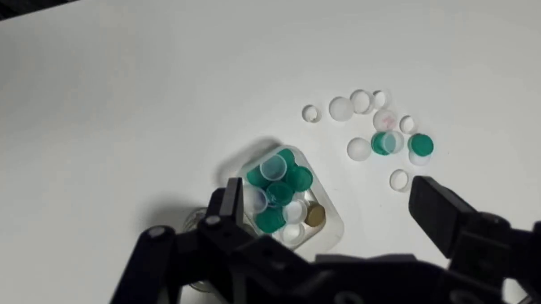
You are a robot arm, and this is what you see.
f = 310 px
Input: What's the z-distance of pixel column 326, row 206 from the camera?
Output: 52.2cm.
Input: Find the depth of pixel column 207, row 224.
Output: 11.0cm.
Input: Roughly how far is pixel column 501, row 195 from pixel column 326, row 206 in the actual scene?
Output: 39.8cm.
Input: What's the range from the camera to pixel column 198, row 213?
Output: 45.8cm.
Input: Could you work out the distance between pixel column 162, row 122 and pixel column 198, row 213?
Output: 14.3cm.
